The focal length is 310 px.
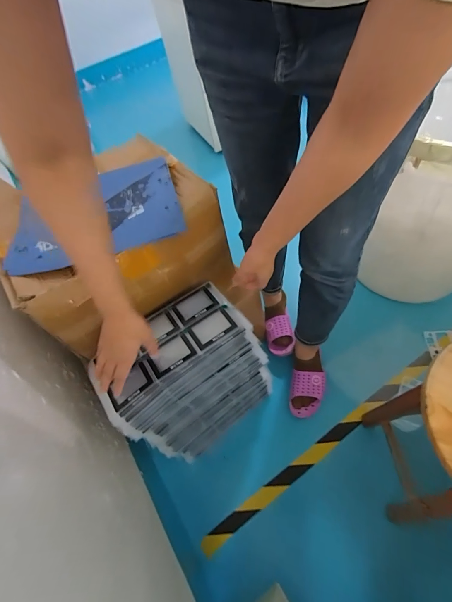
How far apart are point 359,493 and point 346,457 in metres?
0.091

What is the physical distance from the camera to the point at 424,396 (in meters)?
0.425

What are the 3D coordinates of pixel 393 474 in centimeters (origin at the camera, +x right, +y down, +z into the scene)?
(44.4, 46.0, 76.9)

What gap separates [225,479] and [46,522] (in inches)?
18.52

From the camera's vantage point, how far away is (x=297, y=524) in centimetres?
76.2

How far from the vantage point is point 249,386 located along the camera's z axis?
762 millimetres

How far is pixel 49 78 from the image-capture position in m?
0.296

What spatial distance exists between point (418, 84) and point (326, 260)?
0.324 metres

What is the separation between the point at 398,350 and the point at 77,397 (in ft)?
3.039

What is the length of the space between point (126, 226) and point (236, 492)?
0.709 metres

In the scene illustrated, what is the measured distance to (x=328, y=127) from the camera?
0.331m

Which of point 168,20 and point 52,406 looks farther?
point 168,20

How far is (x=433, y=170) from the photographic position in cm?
61.0

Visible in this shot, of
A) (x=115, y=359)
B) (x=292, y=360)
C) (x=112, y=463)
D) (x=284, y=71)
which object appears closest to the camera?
(x=284, y=71)

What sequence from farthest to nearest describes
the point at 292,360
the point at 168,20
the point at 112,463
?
the point at 168,20, the point at 292,360, the point at 112,463

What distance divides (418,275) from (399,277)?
54 millimetres

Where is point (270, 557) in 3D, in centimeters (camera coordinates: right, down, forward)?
(10.9, 62.9, 71.9)

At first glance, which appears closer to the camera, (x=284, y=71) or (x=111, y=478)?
(x=284, y=71)

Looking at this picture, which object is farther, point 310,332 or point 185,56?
point 185,56

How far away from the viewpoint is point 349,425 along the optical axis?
82.5cm

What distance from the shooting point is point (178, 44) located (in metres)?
1.515

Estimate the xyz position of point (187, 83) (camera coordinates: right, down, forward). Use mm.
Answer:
(-181, -1065, 1568)

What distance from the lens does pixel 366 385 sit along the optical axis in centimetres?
89.4
